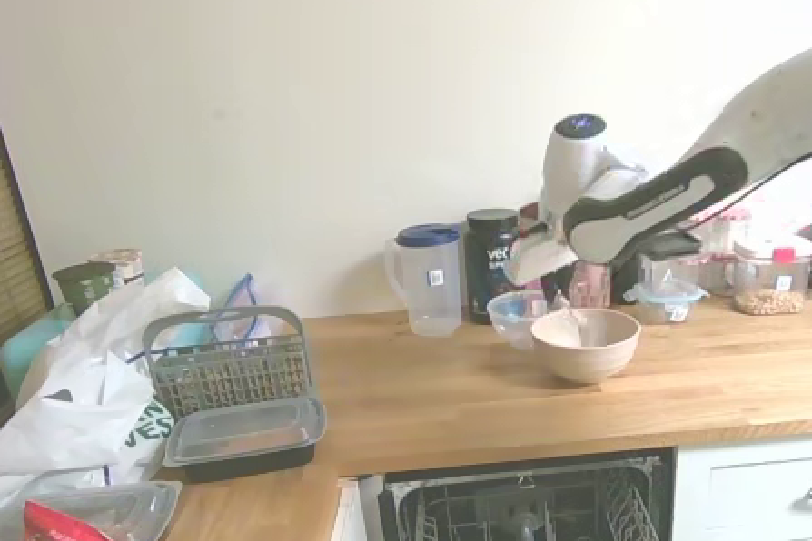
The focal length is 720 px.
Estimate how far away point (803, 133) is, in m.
0.749
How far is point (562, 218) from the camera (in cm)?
101.0
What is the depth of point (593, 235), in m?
0.890
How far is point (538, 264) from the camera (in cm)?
107.5
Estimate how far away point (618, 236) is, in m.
0.879
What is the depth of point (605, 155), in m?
0.931
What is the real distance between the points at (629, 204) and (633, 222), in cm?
2.3
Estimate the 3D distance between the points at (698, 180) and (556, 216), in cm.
25.4
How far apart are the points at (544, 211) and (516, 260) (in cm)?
8.1
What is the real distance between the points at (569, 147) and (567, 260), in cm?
22.5
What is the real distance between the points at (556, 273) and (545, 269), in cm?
4.4
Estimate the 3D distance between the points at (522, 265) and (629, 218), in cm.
22.9
